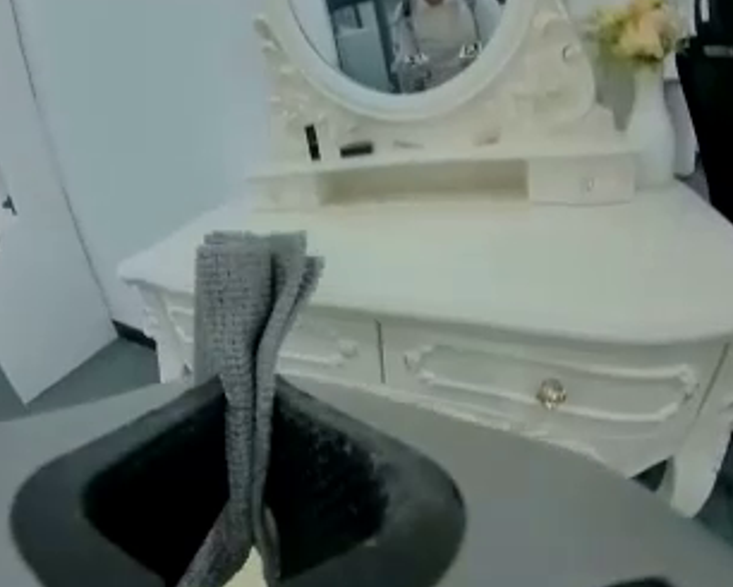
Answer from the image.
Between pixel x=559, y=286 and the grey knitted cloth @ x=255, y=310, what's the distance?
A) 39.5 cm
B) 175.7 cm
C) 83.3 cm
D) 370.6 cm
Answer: A)
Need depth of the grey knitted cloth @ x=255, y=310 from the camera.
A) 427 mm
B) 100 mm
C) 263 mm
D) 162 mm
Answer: B)
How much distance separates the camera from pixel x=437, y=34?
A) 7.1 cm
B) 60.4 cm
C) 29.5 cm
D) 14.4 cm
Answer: B)
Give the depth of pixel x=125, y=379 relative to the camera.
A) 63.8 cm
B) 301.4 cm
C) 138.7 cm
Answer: C)
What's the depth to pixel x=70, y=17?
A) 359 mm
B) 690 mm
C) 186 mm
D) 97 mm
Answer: B)
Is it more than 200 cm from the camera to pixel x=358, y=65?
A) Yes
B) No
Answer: B)
